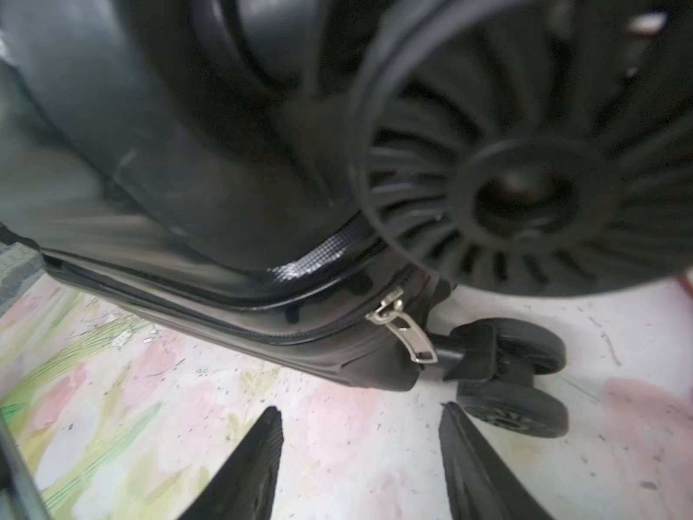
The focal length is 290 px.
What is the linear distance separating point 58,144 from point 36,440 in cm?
41.1

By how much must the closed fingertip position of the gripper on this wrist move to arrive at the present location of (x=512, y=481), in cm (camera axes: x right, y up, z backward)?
(3.4, 0.2, 3.0)

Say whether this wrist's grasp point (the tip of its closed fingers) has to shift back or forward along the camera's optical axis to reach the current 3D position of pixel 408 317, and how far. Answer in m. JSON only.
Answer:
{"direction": "forward", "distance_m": 0.022}

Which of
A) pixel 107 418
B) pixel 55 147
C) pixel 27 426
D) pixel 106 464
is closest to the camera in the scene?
pixel 55 147

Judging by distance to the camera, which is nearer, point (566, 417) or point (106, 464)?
point (566, 417)

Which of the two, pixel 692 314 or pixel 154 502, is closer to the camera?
pixel 692 314

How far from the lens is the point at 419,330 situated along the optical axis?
4.88 inches

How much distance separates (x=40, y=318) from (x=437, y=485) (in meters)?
0.59

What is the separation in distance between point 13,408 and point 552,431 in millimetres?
546

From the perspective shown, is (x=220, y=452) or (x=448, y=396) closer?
(x=448, y=396)

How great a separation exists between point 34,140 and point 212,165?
0.04 m

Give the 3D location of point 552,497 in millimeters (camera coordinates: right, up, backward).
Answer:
(105, -113, -146)

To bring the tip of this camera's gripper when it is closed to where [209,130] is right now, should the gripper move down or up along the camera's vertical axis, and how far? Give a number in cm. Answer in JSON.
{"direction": "up", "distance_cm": 7.4}

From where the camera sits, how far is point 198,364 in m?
0.29

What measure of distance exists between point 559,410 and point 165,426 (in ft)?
0.98

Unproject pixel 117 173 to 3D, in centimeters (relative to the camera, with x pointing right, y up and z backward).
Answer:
(-5.0, 1.8, -6.5)

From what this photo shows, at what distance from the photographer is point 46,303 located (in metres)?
0.48

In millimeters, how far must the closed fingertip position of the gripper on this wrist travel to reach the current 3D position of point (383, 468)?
114

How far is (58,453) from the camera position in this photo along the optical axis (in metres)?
0.29

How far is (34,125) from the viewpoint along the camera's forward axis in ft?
0.21

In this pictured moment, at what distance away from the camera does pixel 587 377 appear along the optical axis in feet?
0.54

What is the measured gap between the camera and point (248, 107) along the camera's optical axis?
61 mm

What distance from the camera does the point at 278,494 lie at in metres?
0.20

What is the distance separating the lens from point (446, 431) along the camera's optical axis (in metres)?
0.08

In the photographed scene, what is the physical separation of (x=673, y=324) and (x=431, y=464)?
0.527ft

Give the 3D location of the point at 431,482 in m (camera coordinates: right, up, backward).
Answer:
(0.050, -0.121, -0.169)

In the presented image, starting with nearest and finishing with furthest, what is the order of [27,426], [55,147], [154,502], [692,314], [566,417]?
[55,147]
[566,417]
[692,314]
[154,502]
[27,426]
